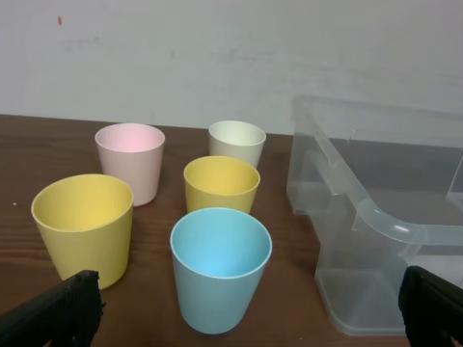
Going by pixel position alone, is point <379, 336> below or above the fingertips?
Below
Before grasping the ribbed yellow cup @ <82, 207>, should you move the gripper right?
No
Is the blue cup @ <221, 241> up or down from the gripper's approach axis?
Down
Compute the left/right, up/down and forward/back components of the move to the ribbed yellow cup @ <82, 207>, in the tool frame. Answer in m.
Left: 0.151 m, down: 0.084 m and forward: 0.176 m
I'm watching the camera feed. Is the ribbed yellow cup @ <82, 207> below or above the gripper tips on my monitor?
Above
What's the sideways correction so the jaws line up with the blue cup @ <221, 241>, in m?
Left: 0.020 m
